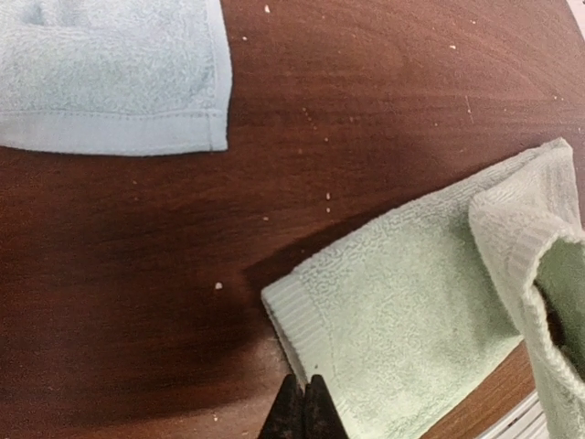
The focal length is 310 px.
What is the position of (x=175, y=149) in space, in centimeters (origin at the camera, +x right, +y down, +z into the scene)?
(-4.6, -2.9, 10.5)

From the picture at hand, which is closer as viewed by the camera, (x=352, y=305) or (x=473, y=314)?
(x=352, y=305)

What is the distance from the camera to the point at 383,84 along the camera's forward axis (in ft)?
0.459

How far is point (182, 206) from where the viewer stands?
111 mm

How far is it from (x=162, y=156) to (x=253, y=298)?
6.6 centimetres

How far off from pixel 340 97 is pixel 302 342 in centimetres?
10.8

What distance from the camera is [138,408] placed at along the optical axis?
104 millimetres

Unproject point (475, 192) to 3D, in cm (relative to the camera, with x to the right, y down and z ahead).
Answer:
(9.9, -2.0, 15.3)

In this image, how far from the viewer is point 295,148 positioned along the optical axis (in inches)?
4.94

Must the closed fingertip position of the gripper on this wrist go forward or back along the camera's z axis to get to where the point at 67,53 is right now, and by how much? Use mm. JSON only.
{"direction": "back", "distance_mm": 18}

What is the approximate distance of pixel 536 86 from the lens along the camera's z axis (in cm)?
19.6

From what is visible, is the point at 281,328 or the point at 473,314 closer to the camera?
the point at 281,328

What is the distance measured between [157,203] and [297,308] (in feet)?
0.219

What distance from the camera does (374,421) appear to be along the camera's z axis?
13.4 centimetres

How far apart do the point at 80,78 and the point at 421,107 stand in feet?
0.522

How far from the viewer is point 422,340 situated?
5.64 inches

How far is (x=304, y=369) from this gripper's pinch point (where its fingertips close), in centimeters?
2.4

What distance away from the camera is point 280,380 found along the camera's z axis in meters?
0.124

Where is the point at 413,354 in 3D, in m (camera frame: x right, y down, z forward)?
(0.058, 0.064, 0.142)

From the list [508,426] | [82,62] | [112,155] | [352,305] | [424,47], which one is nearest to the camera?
[82,62]

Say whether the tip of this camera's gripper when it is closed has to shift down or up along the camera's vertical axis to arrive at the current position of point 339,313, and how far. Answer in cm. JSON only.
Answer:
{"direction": "up", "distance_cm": 1.8}

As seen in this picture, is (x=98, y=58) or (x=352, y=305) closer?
(x=98, y=58)

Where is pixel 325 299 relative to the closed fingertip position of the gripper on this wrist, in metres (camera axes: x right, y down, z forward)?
(0.009, -0.025, 0.028)

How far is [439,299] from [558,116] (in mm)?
238

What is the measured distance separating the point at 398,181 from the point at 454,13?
0.144 metres

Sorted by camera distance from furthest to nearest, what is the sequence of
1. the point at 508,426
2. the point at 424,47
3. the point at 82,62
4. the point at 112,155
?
the point at 508,426 > the point at 424,47 > the point at 112,155 > the point at 82,62

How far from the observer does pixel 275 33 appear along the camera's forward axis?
121mm
